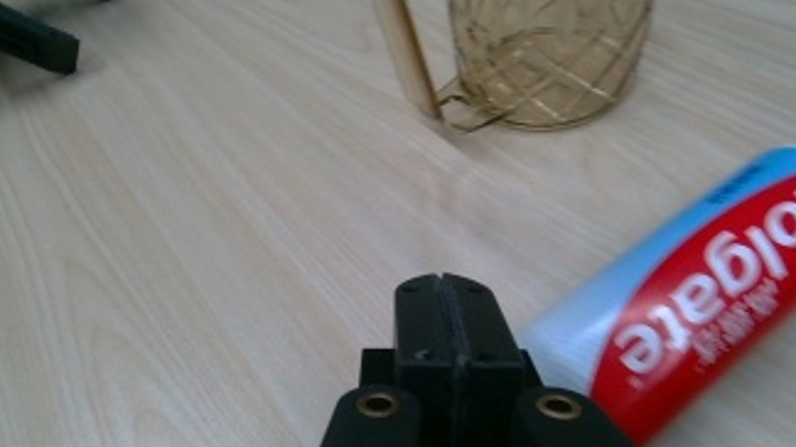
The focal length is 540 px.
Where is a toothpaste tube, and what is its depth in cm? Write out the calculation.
Pixel: (639, 340)
Endpoints: (676, 216), (772, 325)
Size in the image = sqrt((772 - 676)**2 + (325 - 216)**2) = 145 px
Real size ~ 3.4 cm
Depth = focal length * real size / size in the image = 540 * 3.4 / 145 = 12.7 cm
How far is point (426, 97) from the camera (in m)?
0.187
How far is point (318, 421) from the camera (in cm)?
16.1
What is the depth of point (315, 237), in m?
0.202
